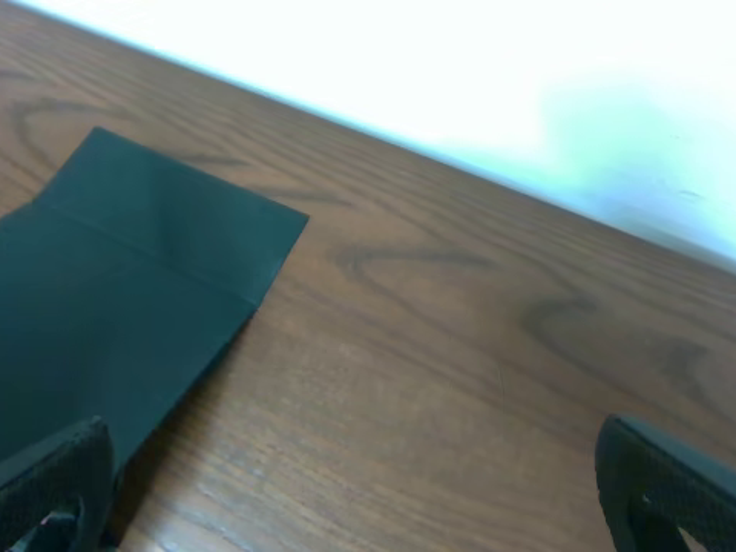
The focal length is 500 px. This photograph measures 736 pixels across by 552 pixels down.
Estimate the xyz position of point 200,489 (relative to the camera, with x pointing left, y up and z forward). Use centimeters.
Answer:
(10.2, -13.0, 29.8)

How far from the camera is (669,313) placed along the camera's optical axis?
0.346 meters

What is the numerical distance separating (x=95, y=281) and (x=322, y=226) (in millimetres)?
162

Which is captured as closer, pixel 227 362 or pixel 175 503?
pixel 175 503

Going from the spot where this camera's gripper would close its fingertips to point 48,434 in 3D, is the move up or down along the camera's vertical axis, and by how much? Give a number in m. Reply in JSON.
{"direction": "down", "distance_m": 0.048}

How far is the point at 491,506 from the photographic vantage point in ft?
0.979

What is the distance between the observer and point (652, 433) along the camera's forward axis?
0.085 meters

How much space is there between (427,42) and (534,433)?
0.879ft

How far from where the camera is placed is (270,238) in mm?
362

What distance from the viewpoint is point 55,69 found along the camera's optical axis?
0.424m

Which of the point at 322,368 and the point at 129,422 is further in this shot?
the point at 322,368

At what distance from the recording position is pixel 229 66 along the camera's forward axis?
1.403 ft

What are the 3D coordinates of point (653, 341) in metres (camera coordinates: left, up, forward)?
(-0.190, -0.043, 0.338)

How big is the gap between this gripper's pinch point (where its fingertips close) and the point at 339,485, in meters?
0.226

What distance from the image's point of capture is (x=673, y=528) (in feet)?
0.246

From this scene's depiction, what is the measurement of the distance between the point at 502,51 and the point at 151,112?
0.922ft

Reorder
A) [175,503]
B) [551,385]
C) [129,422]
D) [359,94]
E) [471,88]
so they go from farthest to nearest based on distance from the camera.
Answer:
1. [359,94]
2. [471,88]
3. [551,385]
4. [175,503]
5. [129,422]

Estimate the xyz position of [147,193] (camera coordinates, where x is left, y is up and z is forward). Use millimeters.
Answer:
(169, 63, 375)

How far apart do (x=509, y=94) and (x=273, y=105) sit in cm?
18.8

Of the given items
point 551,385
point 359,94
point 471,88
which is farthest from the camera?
point 359,94

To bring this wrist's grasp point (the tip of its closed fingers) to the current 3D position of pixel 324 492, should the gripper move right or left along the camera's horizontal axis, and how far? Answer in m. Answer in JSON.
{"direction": "left", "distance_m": 0.022}

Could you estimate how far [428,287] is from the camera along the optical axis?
35.1 centimetres

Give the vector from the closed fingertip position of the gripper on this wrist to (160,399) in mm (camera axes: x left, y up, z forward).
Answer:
(114, -36, 183)

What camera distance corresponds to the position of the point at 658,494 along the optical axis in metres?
0.076

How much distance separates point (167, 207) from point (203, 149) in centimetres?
5.8

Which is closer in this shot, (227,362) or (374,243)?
(227,362)

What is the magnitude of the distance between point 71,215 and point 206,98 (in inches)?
5.68
